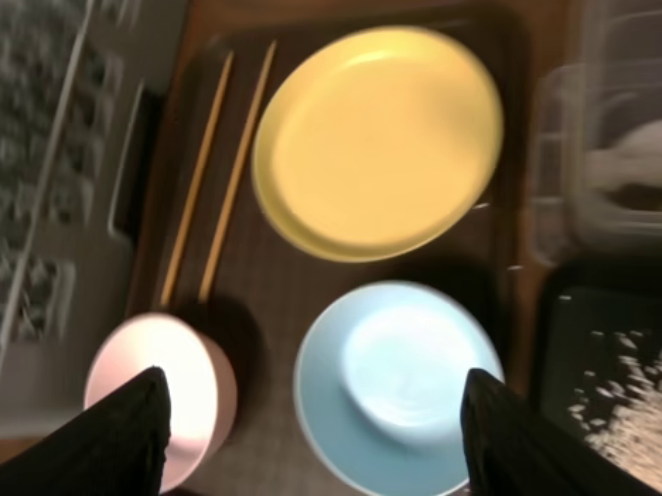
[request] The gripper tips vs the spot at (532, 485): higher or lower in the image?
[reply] higher
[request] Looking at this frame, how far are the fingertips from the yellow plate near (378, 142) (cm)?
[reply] 28.4 centimeters
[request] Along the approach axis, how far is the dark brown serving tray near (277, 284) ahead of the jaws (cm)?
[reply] 23.9 centimeters
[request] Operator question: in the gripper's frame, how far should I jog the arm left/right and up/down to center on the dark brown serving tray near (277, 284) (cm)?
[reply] 2.6 centimeters left; 10.9 centimeters down
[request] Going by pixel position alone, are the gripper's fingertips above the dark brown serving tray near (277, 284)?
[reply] no
